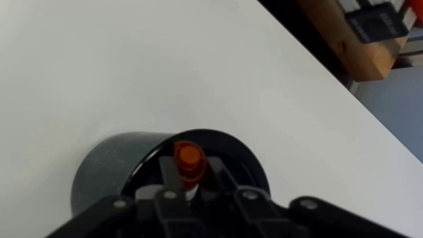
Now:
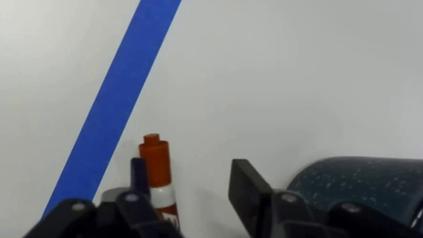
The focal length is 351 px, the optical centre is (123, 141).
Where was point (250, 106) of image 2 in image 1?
[57, 74]
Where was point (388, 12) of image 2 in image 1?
[199, 9]
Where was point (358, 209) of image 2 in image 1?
on the gripper
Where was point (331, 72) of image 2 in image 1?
[141, 54]
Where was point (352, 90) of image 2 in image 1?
[160, 74]
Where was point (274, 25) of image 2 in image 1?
[89, 0]
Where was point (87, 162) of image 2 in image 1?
out of view
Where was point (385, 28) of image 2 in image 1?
[195, 23]
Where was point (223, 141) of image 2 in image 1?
[25, 104]
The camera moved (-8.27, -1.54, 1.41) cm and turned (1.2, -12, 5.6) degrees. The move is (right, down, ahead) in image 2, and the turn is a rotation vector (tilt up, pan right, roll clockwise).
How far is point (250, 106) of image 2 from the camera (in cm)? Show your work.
Same point in image 1: (57, 74)
Lens distortion: small
With the camera's turn undone = (57, 74) rotated by (-1.2, 12, -5.6) degrees = (126, 86)
Disparity in x = 126 - 250 = -124 px
Pixels from centre = 126 - 123 = 3 px
Depth = (focal length * move right - pixels from centre * move ahead) / disparity = (351 * (-8.27) - 3 * 1.41) / (-124) = (-2902.77 - 4.23) / (-124) = -2907 / (-124) = 23.4 cm
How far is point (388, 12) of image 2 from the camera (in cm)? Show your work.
Same point in image 1: (199, 9)
Lens distortion: small
With the camera's turn undone = (199, 9) rotated by (-1.2, 12, -5.6) degrees = (266, -2)
Disparity in x = 266 - 388 = -122 px
Pixels from centre = 266 - 123 = 143 px
Depth = (focal length * move right - pixels from centre * move ahead) / disparity = (351 * (-8.27) - 143 * 1.41) / (-122) = (-2902.77 - 201.63) / (-122) = -3104.4 / (-122) = 25.4 cm
